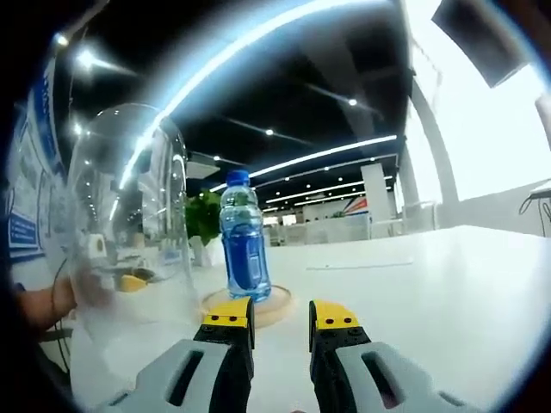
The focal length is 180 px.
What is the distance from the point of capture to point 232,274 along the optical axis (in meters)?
0.256

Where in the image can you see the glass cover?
(129, 224)

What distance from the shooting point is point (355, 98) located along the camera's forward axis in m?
2.560

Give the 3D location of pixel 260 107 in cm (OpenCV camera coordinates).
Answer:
(-38.9, -173.4, 267.1)

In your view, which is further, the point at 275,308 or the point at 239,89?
the point at 239,89

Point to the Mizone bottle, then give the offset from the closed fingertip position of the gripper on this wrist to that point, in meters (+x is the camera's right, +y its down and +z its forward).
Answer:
[244, 237], offset (-0.067, -0.019, 0.126)

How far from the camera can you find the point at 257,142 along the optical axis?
142.58 inches

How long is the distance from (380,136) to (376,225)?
2281mm

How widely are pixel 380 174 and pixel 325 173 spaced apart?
1.695 m

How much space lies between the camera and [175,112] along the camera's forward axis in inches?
88.76

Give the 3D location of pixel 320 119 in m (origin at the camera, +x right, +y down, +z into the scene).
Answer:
(0.705, -1.769, 3.109)

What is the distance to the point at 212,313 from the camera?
77 millimetres

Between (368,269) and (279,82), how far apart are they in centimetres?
271.9

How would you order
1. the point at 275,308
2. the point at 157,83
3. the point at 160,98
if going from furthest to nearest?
the point at 160,98, the point at 157,83, the point at 275,308

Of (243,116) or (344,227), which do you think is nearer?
(344,227)

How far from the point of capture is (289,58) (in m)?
1.756

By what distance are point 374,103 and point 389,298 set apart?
11.809 ft

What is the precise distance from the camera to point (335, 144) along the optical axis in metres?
3.970

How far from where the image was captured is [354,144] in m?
3.920
